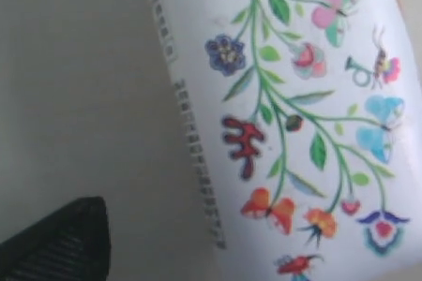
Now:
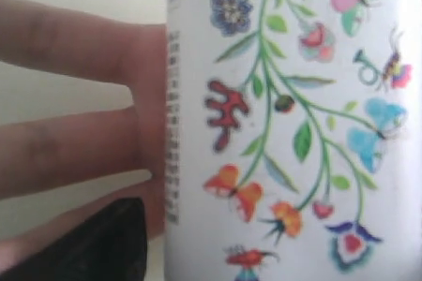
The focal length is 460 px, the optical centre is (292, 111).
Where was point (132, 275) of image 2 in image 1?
on the gripper
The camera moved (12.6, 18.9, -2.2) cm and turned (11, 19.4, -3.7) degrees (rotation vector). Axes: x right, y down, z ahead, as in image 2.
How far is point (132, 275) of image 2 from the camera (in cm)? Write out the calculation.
In image 1: it moves with the camera, so can't triangulate
Depth by eye: about 11.0 cm
